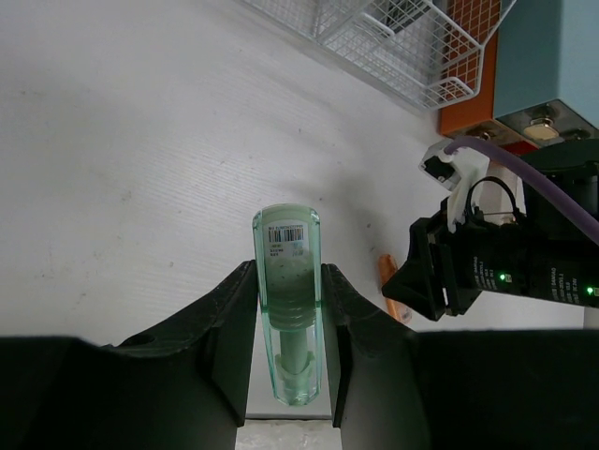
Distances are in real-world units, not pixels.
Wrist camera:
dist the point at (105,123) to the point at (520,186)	59.5 cm
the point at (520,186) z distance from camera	59.1 cm
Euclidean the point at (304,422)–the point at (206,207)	22.9 cm
